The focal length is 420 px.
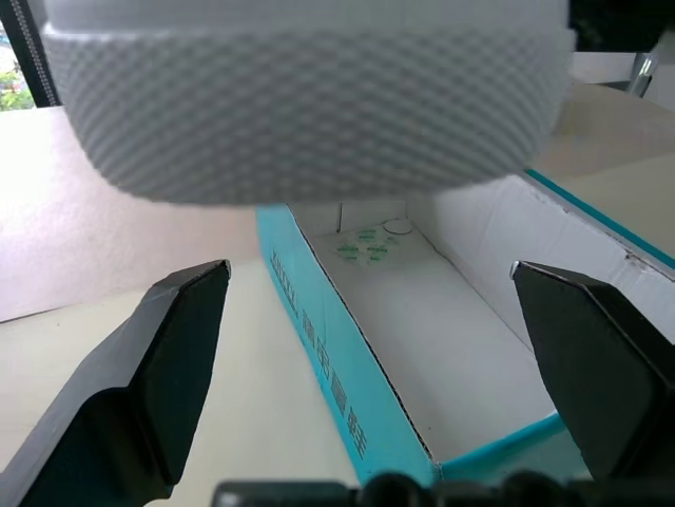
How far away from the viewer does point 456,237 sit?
0.955ft

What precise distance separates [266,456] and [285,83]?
183mm

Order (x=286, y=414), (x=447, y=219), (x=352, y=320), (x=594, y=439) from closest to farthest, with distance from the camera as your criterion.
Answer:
(x=594, y=439) → (x=352, y=320) → (x=286, y=414) → (x=447, y=219)

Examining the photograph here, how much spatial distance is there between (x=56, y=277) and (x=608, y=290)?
0.32 metres

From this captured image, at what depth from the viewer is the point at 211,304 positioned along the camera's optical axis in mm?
91

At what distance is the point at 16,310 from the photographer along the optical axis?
0.831 ft

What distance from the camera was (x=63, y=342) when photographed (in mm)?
238

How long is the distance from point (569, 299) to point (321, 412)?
0.15 m

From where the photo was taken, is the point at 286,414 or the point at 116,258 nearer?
the point at 286,414

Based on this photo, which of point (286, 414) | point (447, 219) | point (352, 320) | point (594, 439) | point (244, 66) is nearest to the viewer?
point (244, 66)

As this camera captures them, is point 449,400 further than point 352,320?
Yes

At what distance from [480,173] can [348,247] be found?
0.855ft

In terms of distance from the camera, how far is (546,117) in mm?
63

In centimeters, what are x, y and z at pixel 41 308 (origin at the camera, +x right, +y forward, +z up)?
(-18.5, 25.6, -3.4)

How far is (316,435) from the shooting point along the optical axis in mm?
199

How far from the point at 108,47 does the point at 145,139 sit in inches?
0.46

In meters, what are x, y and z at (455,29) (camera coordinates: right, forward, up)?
(0.014, 0.049, 0.027)

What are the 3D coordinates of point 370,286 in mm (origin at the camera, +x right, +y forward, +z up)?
(22, 286, -22)

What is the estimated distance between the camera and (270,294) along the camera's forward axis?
0.908 ft

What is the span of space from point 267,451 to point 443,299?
149 millimetres

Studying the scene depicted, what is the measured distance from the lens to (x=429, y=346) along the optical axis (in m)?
0.25

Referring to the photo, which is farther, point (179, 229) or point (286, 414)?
point (179, 229)

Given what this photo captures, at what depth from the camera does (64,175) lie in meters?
0.38
